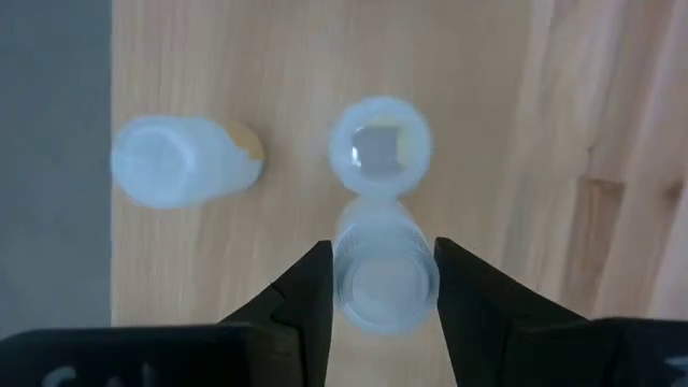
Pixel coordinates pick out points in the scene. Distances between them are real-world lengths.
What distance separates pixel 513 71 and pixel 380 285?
0.886ft

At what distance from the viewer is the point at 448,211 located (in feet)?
1.02

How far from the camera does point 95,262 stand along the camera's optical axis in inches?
47.38

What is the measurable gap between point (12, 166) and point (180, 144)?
1.53 meters

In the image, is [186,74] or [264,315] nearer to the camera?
[264,315]

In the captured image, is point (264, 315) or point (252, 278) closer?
point (264, 315)

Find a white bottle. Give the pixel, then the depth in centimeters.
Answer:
[384,278], 8.9 centimeters

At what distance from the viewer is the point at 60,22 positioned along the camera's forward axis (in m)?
1.09

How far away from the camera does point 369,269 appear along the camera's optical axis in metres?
0.09

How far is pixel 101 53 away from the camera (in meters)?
1.09

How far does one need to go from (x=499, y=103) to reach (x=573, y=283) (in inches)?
6.80

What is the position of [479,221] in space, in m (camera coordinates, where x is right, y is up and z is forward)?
(0.118, -0.022, 0.310)

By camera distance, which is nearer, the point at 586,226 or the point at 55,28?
the point at 586,226

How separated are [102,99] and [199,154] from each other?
4.185 feet

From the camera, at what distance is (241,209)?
0.584 ft

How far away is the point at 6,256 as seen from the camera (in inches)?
48.83

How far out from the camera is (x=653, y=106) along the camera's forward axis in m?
0.28

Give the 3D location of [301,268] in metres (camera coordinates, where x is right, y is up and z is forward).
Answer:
(-0.011, -0.017, 0.085)
